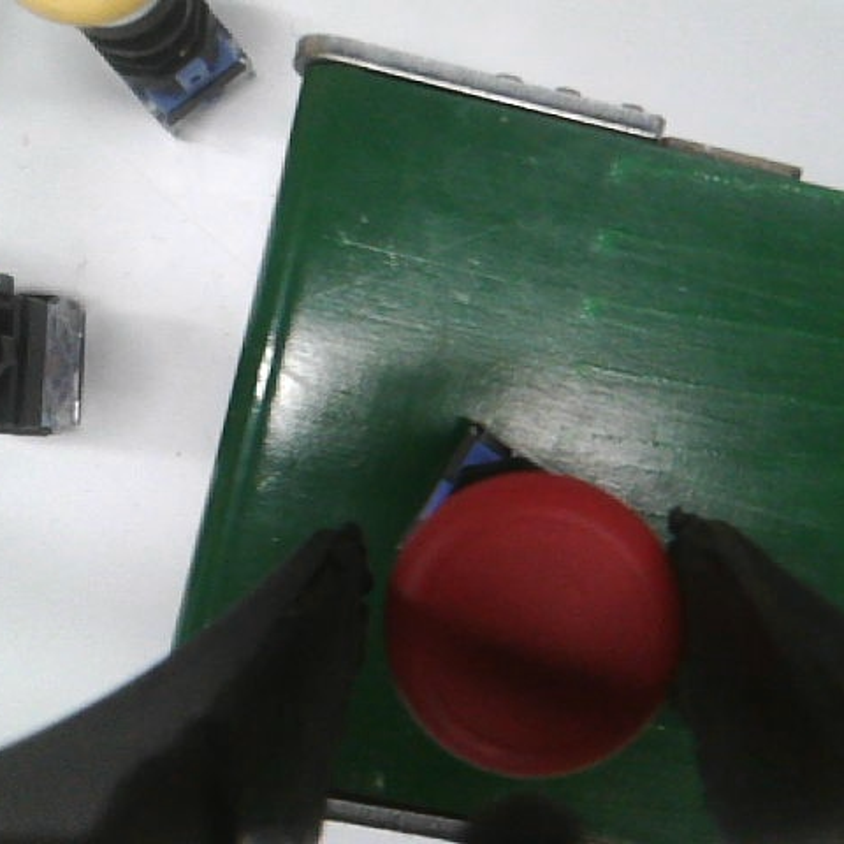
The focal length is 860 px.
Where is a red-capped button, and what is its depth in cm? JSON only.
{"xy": [535, 616], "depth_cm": 11.2}
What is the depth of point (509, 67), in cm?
25.6
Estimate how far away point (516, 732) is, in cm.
11.1
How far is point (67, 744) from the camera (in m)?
0.07
